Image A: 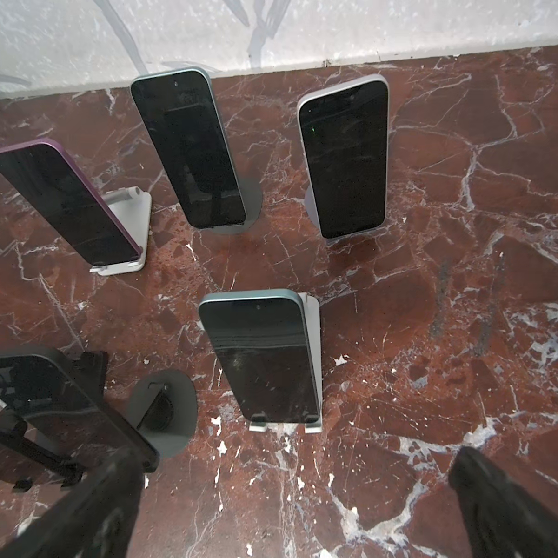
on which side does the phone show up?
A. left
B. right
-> A
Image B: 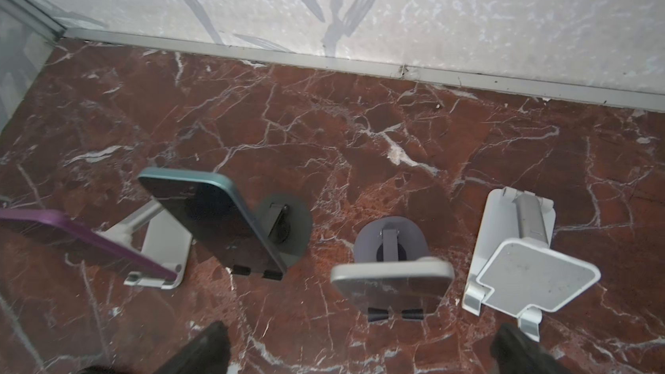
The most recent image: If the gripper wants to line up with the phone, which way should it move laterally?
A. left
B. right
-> A
